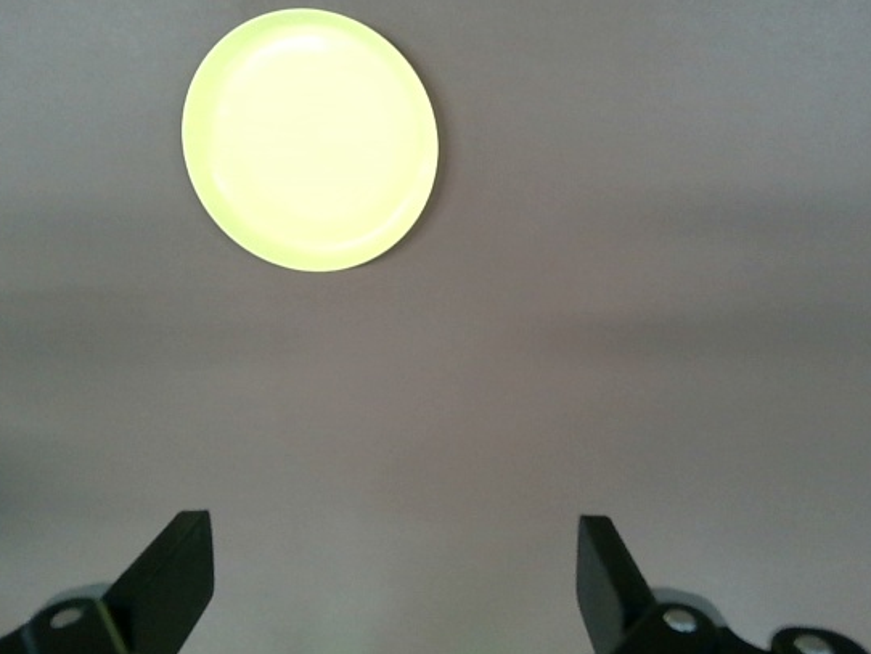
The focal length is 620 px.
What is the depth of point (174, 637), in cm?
12.8
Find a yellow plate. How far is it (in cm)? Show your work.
Position in the image: (312, 137)
Opposite edges: (215, 46), (404, 234)
Apparent size = sqrt((404 - 215)**2 + (234 - 46)**2) = 267 px
Physical size ~ 18.6 cm
Depth = focal length * physical size / apparent size = 620 * 18.6 / 267 = 43.2 cm
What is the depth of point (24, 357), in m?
0.529
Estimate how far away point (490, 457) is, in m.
0.552
